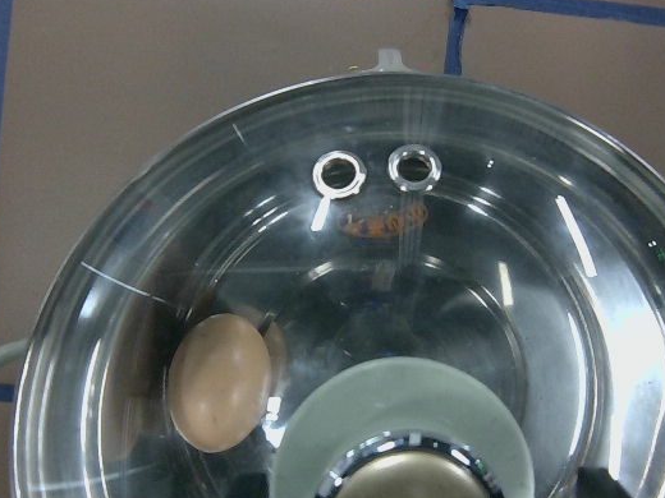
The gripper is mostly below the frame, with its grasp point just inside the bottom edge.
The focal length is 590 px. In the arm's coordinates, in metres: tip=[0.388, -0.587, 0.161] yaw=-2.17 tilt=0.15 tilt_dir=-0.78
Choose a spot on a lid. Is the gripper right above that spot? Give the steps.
Lid: at (348, 222)
Spot straight below the gripper: (418, 490)
Error right in the picture ~ -0.019 m
Error up in the picture ~ 0.086 m
Picture right, in the arm's axes = (cos(yaw), sin(yaw)) = (cos(-2.17), sin(-2.17)) = (-0.564, -0.826)
Picture up, in the arm's axes = (-sin(yaw), cos(yaw)) = (0.826, -0.564)
Move = error right * picture right + error up * picture up = -0.019 * (-0.564, -0.826) + 0.086 * (0.826, -0.564) = (0.082, -0.033) m
Goal = tip + move = (0.388, -0.587) + (0.082, -0.033) = (0.470, -0.620) m
Length of the move = sqrt(0.082**2 + (-0.033)**2) = 0.088 m
Lined up (within 0.02 m)? 0.088 >= 0.02, so no
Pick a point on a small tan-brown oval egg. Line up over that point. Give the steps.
Small tan-brown oval egg: at (220, 367)
Spot straight below the gripper: (418, 490)
Error right in the picture ~ -0.074 m
Error up in the picture ~ 0.026 m
Picture right, in the arm's axes = (cos(yaw), sin(yaw)) = (cos(-2.17), sin(-2.17)) = (-0.564, -0.826)
Picture up, in the arm's axes = (-sin(yaw), cos(yaw)) = (0.826, -0.564)
Move = error right * picture right + error up * picture up = -0.074 * (-0.564, -0.826) + 0.026 * (0.826, -0.564) = (0.063, 0.046) m
Goal = tip + move = (0.388, -0.587) + (0.063, 0.046) = (0.451, -0.541) m
Length of the move = sqrt(0.063**2 + 0.046**2) = 0.078 m
Already lined up (within 0.02 m)? 0.078 >= 0.02, so no
